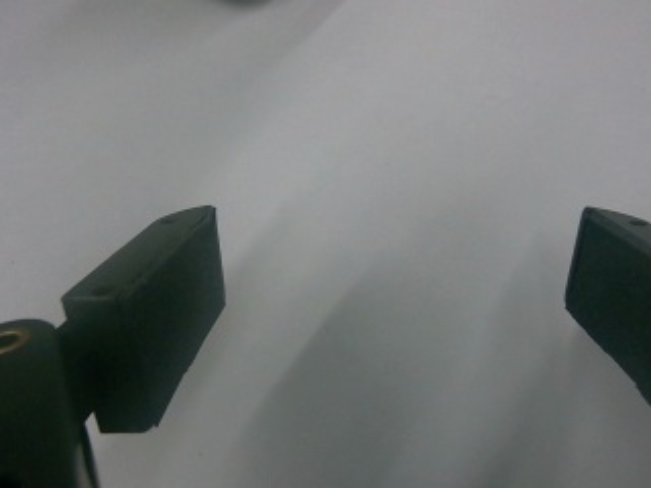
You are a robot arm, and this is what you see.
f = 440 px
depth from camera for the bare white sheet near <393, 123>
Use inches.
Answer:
Looks like 5.8 in.
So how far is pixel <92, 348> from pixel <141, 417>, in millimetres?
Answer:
My estimate is 14 mm.
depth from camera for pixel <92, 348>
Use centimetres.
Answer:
Depth: 7.1 cm.
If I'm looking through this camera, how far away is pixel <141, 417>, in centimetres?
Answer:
The camera is 7.5 cm from pixel <141, 417>.
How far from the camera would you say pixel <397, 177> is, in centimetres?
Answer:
13.7 cm from the camera.
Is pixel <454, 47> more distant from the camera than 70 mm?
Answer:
Yes
